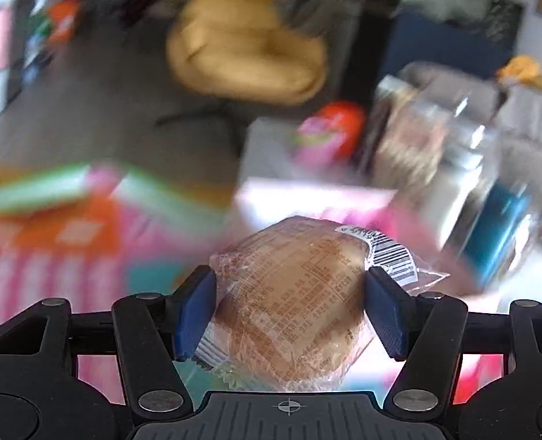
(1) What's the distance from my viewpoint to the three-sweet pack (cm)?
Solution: No three-sweet pack in view.
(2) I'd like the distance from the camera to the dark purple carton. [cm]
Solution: Not visible.
(3) What distance is there between the surface at x=538, y=30 and the surface at x=51, y=22 (cm)?
Solution: 304
(4) Give a pixel on a wrapped bun, and its distance along the optical axis in cm.
Solution: x=295, y=303, 13 centimeters
